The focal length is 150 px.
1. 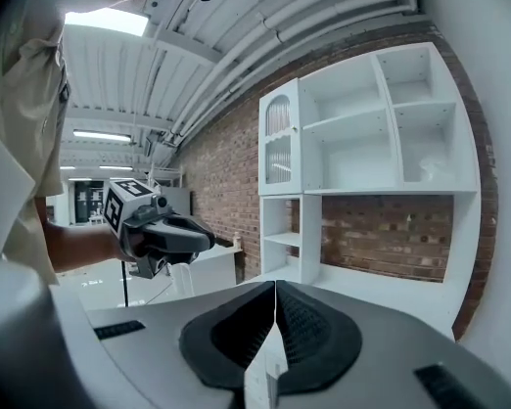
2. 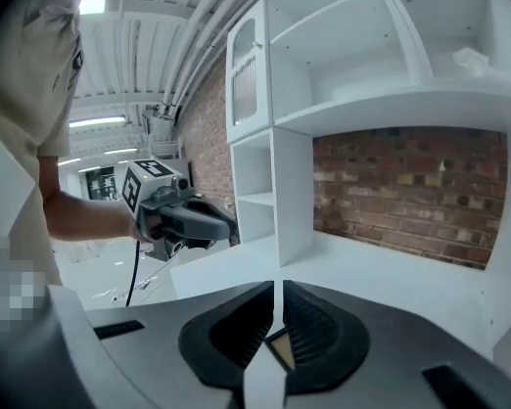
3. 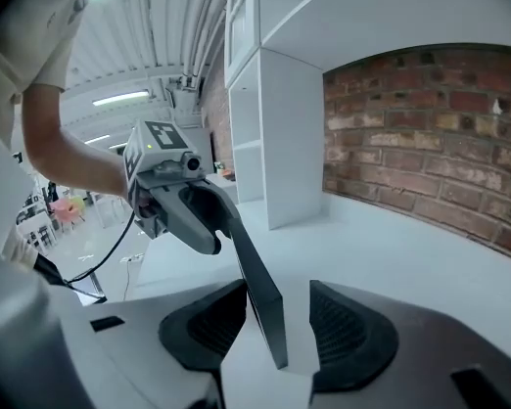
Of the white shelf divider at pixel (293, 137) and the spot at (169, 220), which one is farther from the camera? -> The white shelf divider at pixel (293, 137).
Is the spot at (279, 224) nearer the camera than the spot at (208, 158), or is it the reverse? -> The spot at (279, 224).
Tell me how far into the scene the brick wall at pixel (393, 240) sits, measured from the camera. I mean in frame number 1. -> 61 centimeters.
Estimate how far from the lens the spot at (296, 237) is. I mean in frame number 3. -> 40 centimeters.
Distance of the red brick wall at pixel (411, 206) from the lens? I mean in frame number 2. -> 37 centimeters.
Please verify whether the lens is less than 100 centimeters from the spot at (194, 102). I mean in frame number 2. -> No.
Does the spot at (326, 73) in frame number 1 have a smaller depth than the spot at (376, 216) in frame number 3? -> No.
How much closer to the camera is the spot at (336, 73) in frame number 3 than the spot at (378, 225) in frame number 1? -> 28 centimeters.
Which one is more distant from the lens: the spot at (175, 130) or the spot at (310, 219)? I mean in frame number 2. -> The spot at (175, 130).
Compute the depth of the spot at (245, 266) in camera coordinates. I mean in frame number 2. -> 59 centimeters.
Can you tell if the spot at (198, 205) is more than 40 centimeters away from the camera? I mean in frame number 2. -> No.
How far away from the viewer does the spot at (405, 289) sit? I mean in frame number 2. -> 29 centimeters.
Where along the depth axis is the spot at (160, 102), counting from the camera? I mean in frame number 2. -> 252 centimeters.
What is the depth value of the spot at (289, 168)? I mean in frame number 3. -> 42 centimeters.
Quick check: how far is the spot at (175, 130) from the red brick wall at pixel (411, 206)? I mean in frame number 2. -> 449 centimeters.
